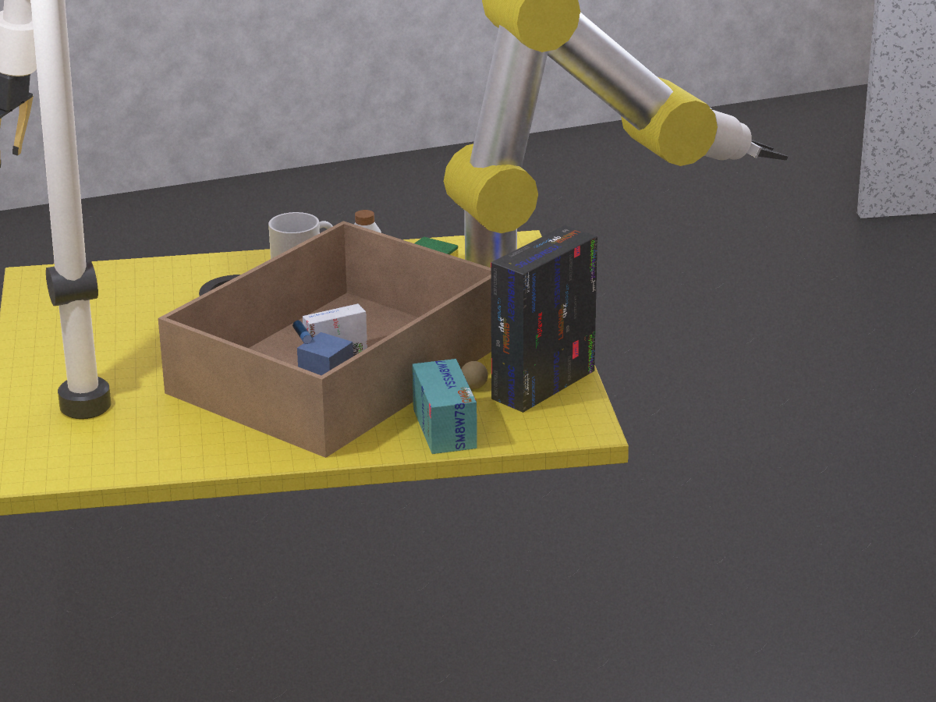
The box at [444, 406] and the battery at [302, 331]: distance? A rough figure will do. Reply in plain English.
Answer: Roughly 1 foot.
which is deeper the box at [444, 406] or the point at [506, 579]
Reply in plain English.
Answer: the point at [506, 579]
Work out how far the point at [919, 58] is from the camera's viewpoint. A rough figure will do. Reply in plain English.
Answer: The depth is 18 feet.
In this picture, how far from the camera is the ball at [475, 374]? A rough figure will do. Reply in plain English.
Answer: Maybe 10 feet.
